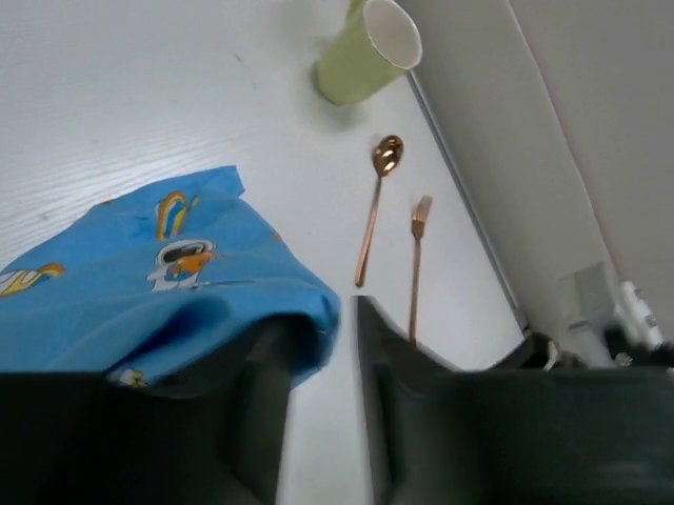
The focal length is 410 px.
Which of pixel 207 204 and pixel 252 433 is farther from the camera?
pixel 207 204

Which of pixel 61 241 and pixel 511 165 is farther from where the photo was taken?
pixel 511 165

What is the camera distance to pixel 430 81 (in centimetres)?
64.5

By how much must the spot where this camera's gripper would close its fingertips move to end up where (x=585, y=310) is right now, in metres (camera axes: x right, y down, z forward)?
(0.126, 0.009, 0.050)

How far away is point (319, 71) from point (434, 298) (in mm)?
326

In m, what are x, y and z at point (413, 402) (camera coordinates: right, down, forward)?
(0.008, 0.015, 0.042)

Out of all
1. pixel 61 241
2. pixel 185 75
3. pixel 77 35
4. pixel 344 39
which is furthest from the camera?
pixel 344 39

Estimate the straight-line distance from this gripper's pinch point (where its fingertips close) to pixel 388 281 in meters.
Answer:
0.374

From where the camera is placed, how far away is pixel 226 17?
17.19 inches

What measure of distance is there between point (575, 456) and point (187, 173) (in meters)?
0.401

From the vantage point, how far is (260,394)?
0.275ft

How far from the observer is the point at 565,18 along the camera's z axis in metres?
0.497

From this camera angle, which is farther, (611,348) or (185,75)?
(185,75)

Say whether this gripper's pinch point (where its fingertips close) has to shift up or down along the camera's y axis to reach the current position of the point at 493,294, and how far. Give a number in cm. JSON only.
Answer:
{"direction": "down", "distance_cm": 4.0}

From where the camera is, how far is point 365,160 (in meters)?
0.526

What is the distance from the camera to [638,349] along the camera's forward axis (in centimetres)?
17.9

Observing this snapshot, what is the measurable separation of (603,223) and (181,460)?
2.132ft

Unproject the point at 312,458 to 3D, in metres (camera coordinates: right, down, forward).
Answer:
(-0.028, 0.204, 0.419)

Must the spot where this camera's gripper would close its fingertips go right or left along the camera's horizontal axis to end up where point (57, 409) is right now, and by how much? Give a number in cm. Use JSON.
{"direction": "left", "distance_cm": 1.6}

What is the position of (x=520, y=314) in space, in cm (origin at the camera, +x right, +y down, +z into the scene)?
(31.1, 9.6, 70.5)

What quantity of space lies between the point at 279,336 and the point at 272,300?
0.066ft

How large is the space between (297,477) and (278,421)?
34.9 cm

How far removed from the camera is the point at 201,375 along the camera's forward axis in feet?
0.253

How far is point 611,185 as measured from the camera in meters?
0.541

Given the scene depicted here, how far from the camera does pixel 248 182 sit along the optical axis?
421mm

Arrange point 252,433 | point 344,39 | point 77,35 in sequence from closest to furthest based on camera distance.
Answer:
point 252,433
point 77,35
point 344,39

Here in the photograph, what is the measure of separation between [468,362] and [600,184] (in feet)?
0.992
